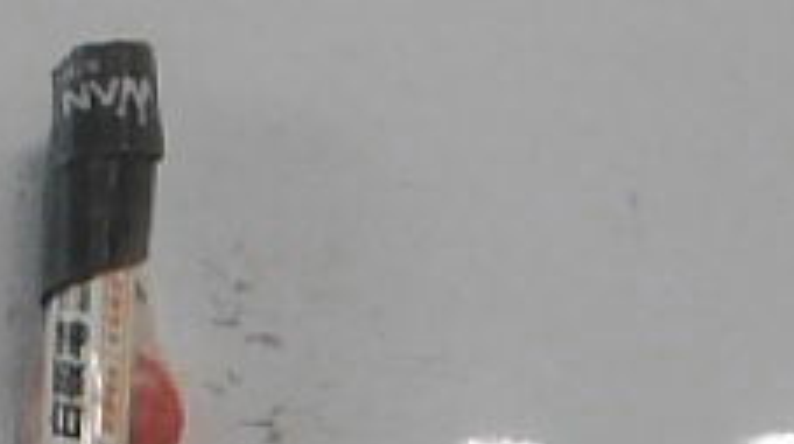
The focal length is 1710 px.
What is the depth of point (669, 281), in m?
0.330
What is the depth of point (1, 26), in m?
0.342
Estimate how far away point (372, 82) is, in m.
0.337
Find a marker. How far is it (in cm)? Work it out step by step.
Position in the image: (103, 152)
Edges: (37, 432), (128, 438)
Size in the image = sqrt((128 - 37)^2 + (438 - 432)^2) = 91 px
Physical size ≈ 1.6 cm
Distance = focal length * physical size / size in the image = 1710 * 1.6 / 91 = 30.1 cm
